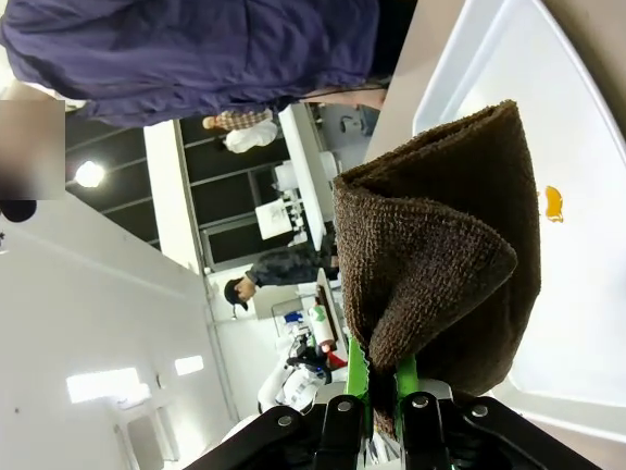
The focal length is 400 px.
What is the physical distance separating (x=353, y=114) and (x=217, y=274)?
4317mm

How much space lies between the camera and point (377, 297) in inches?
4.75

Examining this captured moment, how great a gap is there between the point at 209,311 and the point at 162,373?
7.814 feet

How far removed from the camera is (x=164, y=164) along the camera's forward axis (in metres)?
5.869

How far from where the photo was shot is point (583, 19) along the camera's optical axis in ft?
0.597

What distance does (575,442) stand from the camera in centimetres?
28.0

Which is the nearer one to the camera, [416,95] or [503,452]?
[503,452]

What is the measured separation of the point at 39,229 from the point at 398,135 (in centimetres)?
247.6

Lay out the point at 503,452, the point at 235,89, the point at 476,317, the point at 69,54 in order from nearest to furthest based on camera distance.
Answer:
the point at 503,452 → the point at 476,317 → the point at 69,54 → the point at 235,89

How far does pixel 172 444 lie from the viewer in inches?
119.34

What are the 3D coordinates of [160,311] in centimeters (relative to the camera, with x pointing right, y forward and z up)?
(-164.4, 400.2, -82.2)

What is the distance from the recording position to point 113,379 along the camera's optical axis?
2.533 m

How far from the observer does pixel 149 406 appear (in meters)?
2.913

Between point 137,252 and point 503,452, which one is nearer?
point 503,452

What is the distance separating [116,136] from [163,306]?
10.828 ft

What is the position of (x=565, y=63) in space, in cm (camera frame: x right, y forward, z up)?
(17.4, 21.6, 11.8)

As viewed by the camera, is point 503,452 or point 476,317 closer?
point 503,452

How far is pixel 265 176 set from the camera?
20.362 ft

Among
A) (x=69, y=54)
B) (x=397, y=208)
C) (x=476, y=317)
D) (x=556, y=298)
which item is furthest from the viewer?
(x=69, y=54)

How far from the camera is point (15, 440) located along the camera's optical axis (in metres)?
1.311

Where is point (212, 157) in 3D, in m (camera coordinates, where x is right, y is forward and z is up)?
(-1.614, 6.171, 1.259)

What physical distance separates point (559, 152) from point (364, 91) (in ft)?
1.919

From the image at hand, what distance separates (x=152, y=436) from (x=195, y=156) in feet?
14.884
